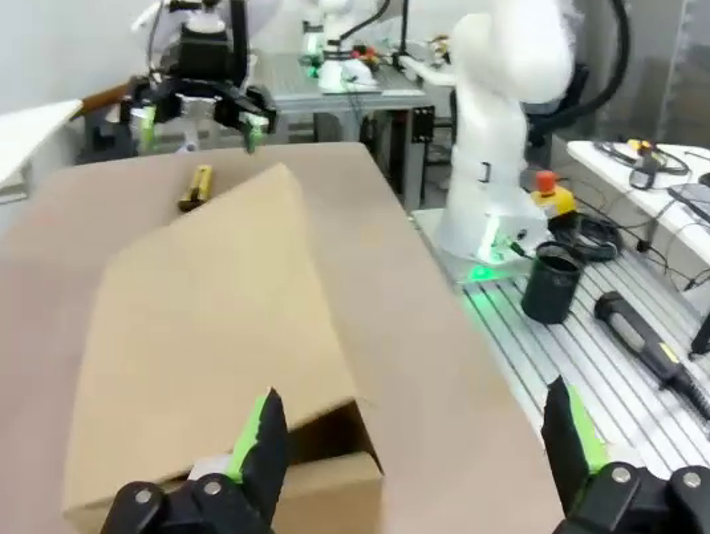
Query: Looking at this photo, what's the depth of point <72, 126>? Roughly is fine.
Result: I'd say 2.5 meters.
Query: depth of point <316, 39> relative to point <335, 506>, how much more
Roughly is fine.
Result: It's 1.8 meters deeper.
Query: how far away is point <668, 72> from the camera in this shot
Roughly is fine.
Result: 2.4 meters, roughly.
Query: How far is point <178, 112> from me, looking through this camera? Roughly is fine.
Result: Looks like 0.4 meters.
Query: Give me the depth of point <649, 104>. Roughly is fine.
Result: Looks like 2.6 meters.
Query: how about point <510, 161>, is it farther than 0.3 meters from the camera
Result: yep
